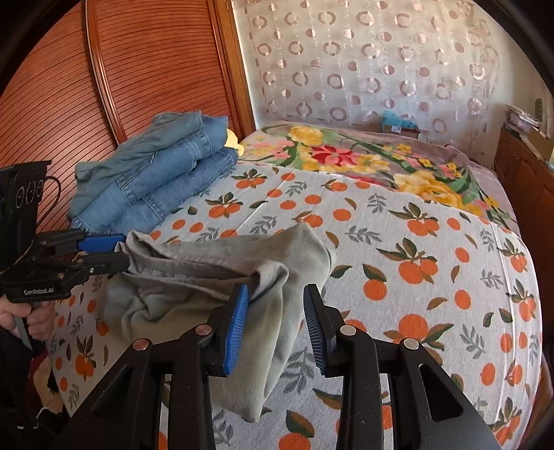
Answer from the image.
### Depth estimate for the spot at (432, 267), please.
It's about 17 cm away.

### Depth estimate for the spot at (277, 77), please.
It's about 163 cm away.

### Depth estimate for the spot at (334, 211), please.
It's about 24 cm away.

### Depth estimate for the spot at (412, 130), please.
It's about 128 cm away.

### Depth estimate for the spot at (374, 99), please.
It's about 140 cm away.

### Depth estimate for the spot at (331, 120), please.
It's about 173 cm away.

